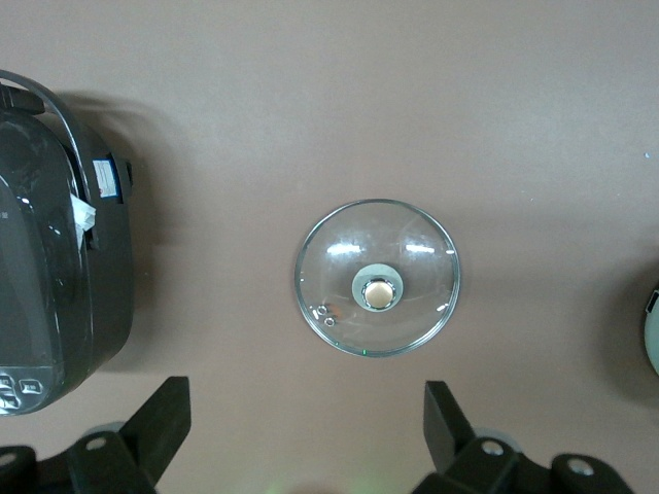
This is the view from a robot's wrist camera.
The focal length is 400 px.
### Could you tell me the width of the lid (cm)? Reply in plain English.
24 centimetres, roughly.

